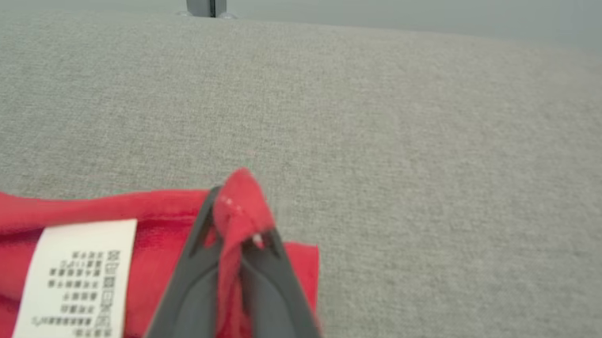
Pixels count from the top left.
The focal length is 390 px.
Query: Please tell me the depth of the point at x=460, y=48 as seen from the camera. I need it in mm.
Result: About 319mm.
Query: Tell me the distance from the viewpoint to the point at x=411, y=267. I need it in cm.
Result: About 15.5cm.
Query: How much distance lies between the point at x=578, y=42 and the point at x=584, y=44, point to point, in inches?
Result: About 0.4in.
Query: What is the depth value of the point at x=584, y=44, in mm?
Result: About 612mm.
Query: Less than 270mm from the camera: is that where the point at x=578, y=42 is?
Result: Nope.
